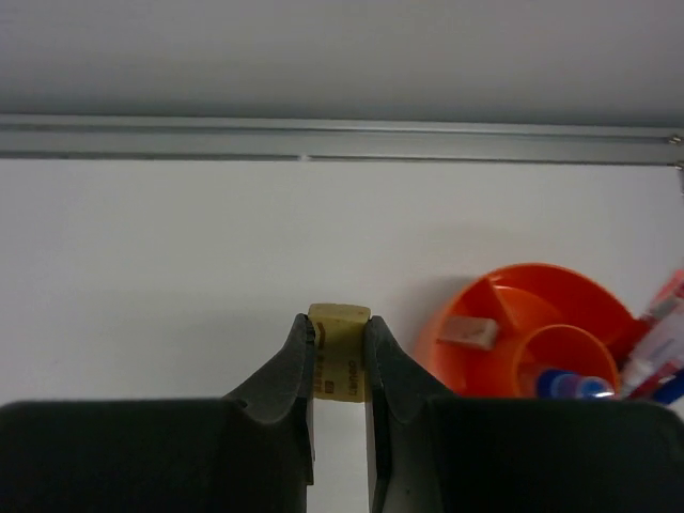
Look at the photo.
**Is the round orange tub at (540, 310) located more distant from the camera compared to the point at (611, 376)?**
yes

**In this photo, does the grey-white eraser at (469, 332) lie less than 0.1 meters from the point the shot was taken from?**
no

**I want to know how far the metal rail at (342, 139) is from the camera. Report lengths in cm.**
41.7 centimeters

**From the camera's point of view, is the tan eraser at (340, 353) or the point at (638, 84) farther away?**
the point at (638, 84)

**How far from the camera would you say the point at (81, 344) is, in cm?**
34.6 centimeters

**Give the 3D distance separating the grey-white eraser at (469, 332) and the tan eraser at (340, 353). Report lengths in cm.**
17.9 centimeters

